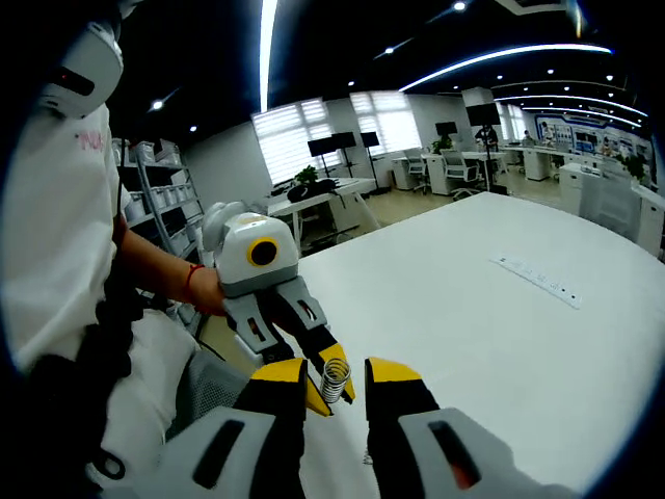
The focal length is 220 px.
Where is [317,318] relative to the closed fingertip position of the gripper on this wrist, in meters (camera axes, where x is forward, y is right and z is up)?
(0.064, -0.021, 0.008)

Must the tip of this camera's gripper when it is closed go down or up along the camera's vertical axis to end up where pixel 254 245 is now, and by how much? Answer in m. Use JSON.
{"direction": "up", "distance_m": 0.071}

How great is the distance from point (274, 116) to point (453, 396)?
16.491ft

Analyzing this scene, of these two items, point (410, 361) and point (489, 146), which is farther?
point (489, 146)

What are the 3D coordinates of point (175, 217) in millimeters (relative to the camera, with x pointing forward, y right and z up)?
(2337, -2179, 540)

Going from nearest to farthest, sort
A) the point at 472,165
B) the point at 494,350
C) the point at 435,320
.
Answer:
the point at 494,350 → the point at 435,320 → the point at 472,165

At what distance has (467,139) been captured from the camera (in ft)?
15.569

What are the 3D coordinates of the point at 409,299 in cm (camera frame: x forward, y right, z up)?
(46.3, 16.3, -9.4)

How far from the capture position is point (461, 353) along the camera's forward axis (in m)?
0.296

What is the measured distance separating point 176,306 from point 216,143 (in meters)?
3.666

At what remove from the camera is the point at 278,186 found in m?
4.173

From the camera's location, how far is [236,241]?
16.1 cm

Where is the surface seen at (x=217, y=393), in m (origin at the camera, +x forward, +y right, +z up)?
(0.240, -0.174, -0.199)

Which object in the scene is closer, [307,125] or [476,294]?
[476,294]

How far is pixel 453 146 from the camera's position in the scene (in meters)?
3.448

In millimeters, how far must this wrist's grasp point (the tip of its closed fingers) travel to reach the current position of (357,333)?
309

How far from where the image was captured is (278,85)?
10.229 ft

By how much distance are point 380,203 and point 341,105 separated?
247.2 cm

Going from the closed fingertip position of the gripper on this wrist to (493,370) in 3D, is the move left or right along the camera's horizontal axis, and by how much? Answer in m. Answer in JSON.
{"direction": "right", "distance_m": 0.240}

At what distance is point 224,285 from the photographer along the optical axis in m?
0.173

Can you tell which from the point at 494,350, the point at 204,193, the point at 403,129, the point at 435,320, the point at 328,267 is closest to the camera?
the point at 494,350

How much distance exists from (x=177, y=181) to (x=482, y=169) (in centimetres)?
528.3

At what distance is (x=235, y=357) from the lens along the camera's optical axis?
145.7 cm

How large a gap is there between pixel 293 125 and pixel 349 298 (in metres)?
4.628

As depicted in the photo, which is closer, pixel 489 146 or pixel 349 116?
pixel 489 146

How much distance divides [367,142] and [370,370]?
504.3 centimetres

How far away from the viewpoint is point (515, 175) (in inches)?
147.70
